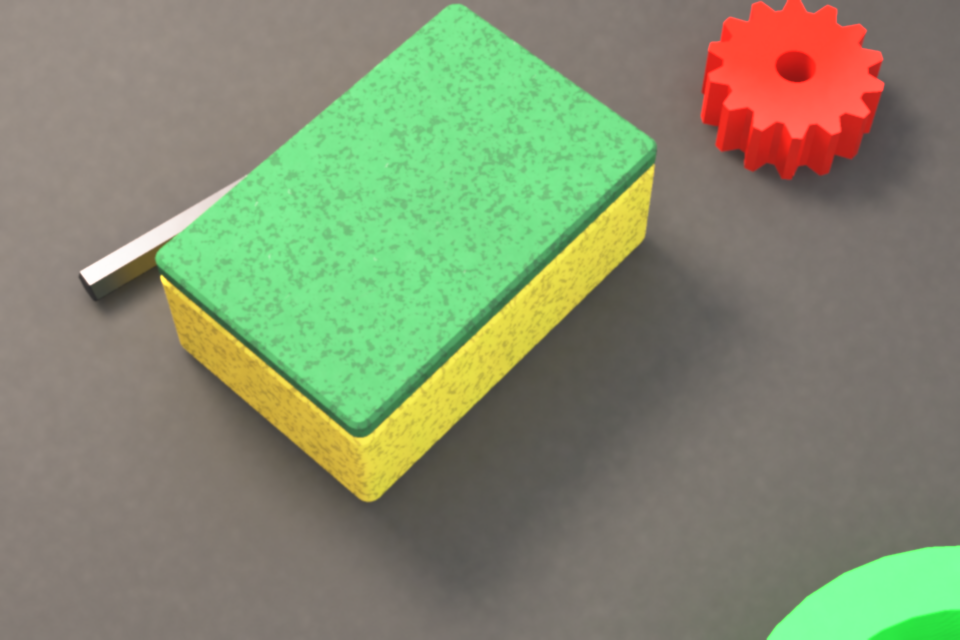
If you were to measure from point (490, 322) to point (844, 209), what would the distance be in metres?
0.099

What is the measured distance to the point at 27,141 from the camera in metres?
0.427

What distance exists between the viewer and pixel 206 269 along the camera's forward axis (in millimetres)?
366

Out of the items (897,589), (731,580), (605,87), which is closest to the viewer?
(897,589)

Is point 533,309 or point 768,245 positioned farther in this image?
point 768,245

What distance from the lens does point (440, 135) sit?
1.255 ft

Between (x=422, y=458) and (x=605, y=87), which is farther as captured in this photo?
(x=605, y=87)

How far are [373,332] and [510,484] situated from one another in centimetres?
4.9

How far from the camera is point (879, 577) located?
345 mm

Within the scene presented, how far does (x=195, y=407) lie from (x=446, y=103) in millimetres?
86

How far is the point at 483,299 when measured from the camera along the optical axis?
36.2 centimetres

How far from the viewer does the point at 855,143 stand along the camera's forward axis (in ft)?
1.374

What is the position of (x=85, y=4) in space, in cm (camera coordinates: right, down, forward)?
(-9.9, -7.9, 44.9)

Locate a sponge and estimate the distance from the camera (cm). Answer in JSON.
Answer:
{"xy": [409, 247], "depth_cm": 36.8}

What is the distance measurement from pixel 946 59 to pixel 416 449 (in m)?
0.168

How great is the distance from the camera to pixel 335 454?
369 millimetres

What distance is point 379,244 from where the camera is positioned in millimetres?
369

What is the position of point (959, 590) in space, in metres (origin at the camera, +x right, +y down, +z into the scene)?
(0.092, 0.052, 0.344)
